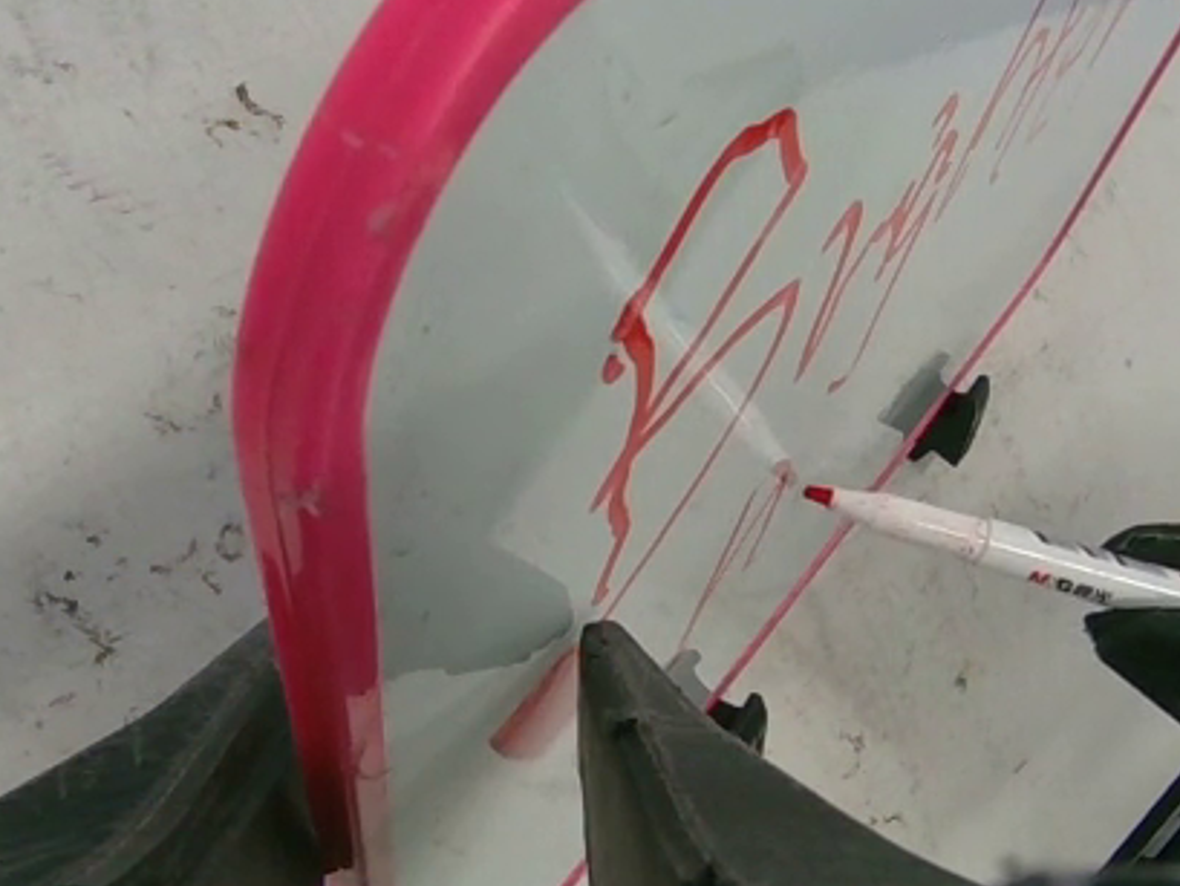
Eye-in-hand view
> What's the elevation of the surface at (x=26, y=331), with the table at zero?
0.0 cm
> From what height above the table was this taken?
28.1 cm
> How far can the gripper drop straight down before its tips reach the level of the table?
15.1 cm
